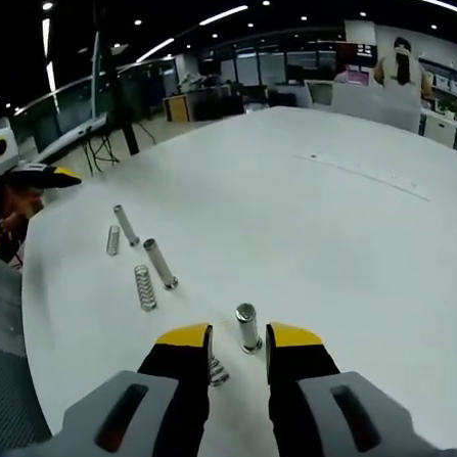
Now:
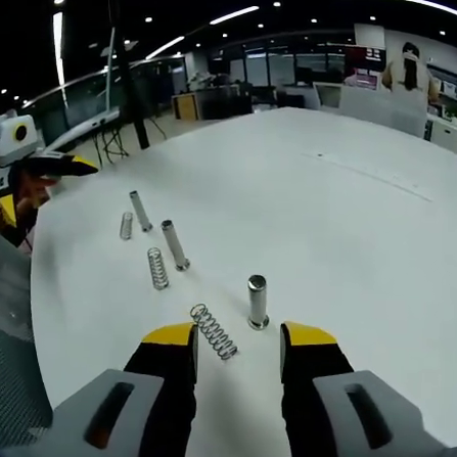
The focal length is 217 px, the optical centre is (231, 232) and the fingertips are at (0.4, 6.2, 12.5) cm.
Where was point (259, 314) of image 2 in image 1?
[251, 339]
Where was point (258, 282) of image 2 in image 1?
[246, 312]
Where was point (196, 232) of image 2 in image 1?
[185, 246]
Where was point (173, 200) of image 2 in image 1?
[161, 211]
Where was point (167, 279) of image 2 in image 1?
[155, 299]
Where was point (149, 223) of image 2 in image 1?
[136, 237]
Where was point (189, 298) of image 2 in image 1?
[178, 319]
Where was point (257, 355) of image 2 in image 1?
[250, 379]
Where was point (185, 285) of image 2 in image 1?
[173, 306]
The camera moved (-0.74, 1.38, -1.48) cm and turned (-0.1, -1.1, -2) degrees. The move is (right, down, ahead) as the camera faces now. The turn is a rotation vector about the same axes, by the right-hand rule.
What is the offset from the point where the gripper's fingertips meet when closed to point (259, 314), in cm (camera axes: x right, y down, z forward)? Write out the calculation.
In image 1: (251, 339)
Lens distortion: too large to triangulate
Depth ≈ 15.0 cm
Right of the camera ≈ 2.0 cm
Down from the camera ≈ 6.0 cm
From the fingertips = (right, down, depth) - fingertips = (2.0, 6.0, 15.0) - (0.4, 6.2, 12.5) = (1.6, -0.2, 2.5) cm
Is that point where the fingertips would close? no
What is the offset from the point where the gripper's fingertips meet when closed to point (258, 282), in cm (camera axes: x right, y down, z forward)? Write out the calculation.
In image 1: (246, 312)
Lens distortion: too large to triangulate
Depth ≈ 13.1 cm
Right of the camera = (x - centre x) × depth / focal length = (258 - 231) × 13.1 / 217 = 1.6 cm
Down from the camera = (y - centre y) × depth / focal length = (282 - 232) × 13.1 / 217 = 3.0 cm
From the fingertips = (right, down, depth) - fingertips = (1.6, 3.0, 13.1) - (0.4, 6.2, 12.5) = (1.2, -3.2, 0.6) cm
Is that point where the fingertips would close? no
